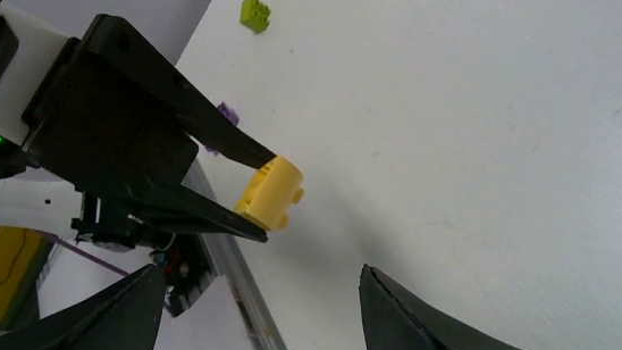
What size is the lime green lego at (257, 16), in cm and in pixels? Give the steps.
True size ≈ 4.0 cm
Edges: (242, 6), (268, 24)
Size in pixels = √((268 - 242)² + (24 - 6)²) = 32 px
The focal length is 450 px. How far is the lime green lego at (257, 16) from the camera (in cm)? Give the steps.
Depth = focal length · true size / size in pixels = 450 · 4.0 / 32 = 56.2 cm
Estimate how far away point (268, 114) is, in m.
0.553
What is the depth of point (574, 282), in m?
0.290
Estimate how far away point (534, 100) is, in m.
0.327
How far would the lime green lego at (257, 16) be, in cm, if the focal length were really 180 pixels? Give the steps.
Depth = focal length · true size / size in pixels = 180 · 4.0 / 32 = 22.5 cm
